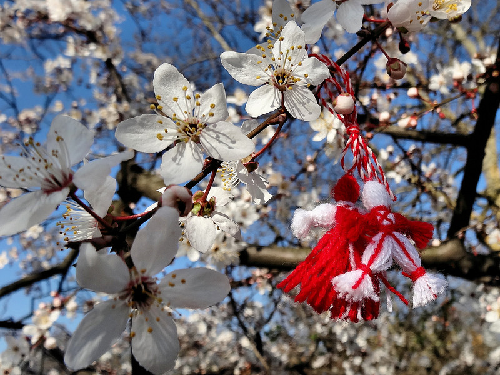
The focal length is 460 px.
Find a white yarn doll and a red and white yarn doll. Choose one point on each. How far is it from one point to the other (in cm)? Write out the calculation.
White yarn doll: pixel (389, 253), depth ≈ 9.0 cm
Red and white yarn doll: pixel (332, 254), depth ≈ 9.5 cm
Difference across the image ≈ 1.0 cm
Depth difference = 9.5 - 9.0 = 0.5 cm
Straight-line distance = √(difference across the image² + depth difference²) = √(1.0² + 0.5²) = 1.1 cm
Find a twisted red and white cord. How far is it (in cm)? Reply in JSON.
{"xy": [352, 127], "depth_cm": 10.9}
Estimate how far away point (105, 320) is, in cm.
9.4
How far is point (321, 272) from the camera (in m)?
0.095
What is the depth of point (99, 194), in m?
0.103
